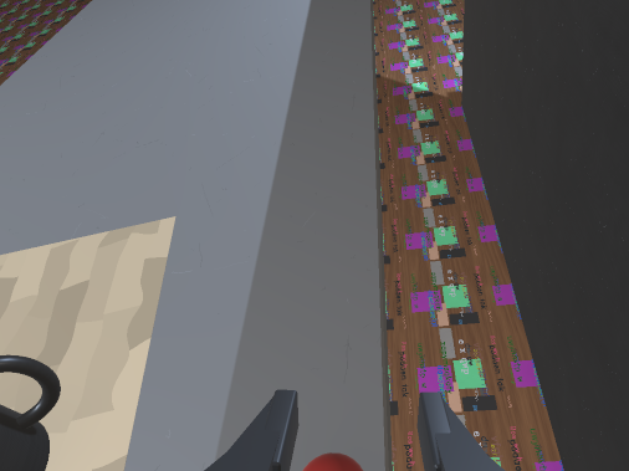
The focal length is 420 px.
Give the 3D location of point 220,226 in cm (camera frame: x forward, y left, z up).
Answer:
(41.9, 8.7, 0.7)

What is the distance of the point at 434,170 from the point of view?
1.294m

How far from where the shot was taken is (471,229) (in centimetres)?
110.2

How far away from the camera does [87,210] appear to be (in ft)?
1.600

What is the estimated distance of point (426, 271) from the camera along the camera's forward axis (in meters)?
1.046

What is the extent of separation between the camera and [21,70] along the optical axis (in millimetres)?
832

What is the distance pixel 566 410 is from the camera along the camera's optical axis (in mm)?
647

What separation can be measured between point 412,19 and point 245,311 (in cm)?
212.5

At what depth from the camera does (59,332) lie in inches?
14.78

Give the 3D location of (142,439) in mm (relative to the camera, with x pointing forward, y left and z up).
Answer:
(291, 113, -137)

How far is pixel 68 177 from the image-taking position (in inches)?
21.42

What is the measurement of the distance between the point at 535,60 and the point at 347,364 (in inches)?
24.88

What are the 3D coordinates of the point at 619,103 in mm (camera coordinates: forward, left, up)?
(411, -320, 138)

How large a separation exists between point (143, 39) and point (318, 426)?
0.787 metres

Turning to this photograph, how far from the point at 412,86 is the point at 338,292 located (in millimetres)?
1514

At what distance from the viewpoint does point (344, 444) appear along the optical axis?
0.253 metres
